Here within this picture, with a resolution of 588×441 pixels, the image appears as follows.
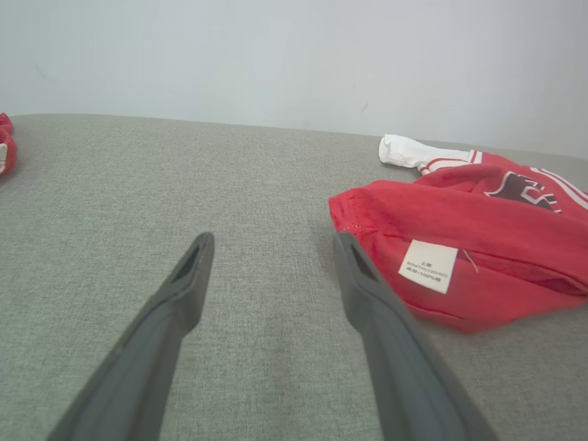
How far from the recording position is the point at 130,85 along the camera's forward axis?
0.51 m

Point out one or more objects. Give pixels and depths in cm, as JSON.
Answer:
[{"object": "garment", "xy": [495, 245], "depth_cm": 17.6}]

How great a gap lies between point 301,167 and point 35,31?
51.7cm

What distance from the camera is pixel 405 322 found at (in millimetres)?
71

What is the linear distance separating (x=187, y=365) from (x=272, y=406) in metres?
0.05

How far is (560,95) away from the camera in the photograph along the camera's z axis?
0.65m

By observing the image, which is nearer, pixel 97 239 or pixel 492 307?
pixel 492 307

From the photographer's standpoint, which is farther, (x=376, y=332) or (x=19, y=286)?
(x=19, y=286)

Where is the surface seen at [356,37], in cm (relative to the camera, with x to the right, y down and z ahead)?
(10.9, -32.1, 53.1)

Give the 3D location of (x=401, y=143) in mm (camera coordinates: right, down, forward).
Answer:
(123, -89, 351)

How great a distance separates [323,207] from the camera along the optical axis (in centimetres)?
25.9

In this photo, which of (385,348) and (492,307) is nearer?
(385,348)

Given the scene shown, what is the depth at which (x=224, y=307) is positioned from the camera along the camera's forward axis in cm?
17.2

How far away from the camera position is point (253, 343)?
0.523 ft

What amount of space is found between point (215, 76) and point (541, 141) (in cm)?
73.5

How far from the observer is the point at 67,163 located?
26.2cm

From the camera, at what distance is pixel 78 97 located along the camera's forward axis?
1.659 ft

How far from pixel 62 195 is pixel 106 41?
392 millimetres
